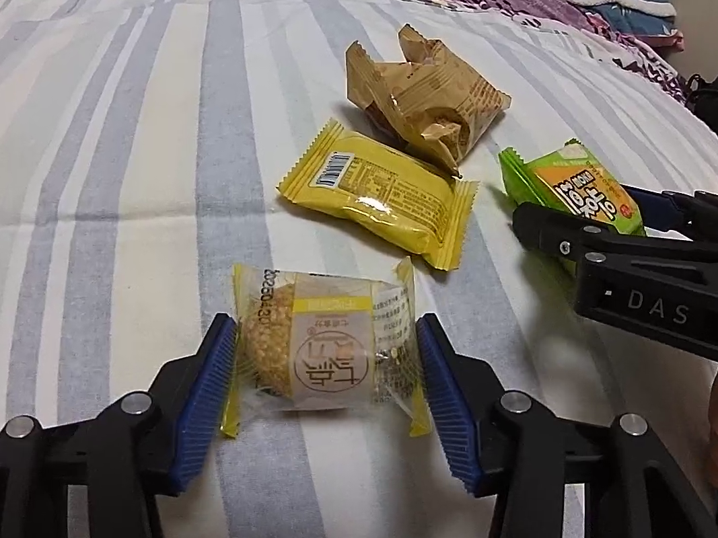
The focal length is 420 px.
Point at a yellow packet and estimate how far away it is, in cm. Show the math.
Pixel: (347, 175)
Endpoints: (301, 157), (465, 229)
Span in the image = sqrt((465 - 301)^2 + (229 - 157)^2) = 179 px
True span: about 7.4 cm
Distance = focal length * true span / span in the image = 420 * 7.4 / 179 = 17.4 cm
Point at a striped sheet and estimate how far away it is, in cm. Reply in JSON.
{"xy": [29, 194], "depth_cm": 14.7}
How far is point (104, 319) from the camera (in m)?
0.123
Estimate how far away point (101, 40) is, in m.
0.253
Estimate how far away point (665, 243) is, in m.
0.105
